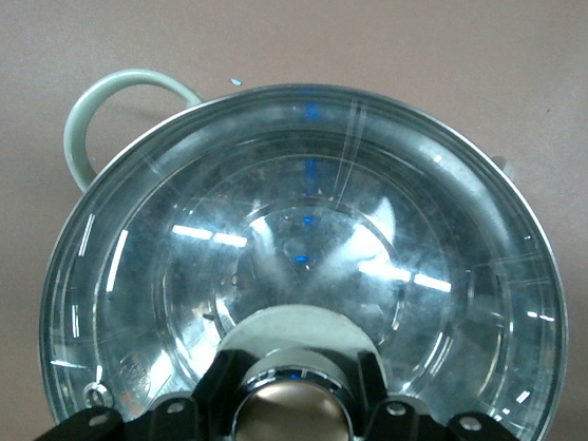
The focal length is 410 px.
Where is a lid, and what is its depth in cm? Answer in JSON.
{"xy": [447, 245], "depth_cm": 23.8}
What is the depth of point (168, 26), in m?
0.299
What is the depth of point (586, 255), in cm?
32.2
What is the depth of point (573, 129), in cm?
31.0
